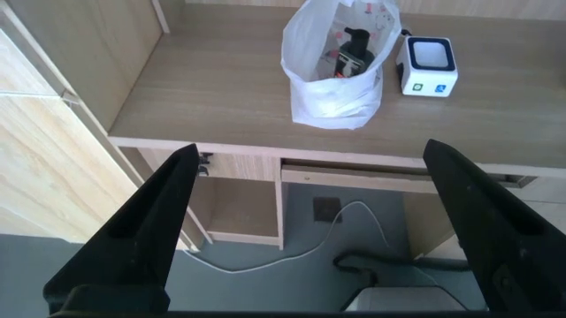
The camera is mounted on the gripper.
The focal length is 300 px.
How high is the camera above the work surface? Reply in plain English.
It's 0.407m up.
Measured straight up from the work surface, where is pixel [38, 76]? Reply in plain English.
It's 0.144m up.
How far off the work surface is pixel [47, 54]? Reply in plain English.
Its height is 0.165m.
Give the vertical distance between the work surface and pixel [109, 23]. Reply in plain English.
Its height is 0.122m.
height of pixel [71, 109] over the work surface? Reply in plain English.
Its height is 0.080m.
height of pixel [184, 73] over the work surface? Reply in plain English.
Its height is 0.000m.
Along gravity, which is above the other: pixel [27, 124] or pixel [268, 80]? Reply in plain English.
It's pixel [27, 124].
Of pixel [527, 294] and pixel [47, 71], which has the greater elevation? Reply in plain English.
Pixel [527, 294] is higher.
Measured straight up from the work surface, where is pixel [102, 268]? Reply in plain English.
It's 0.333m up.
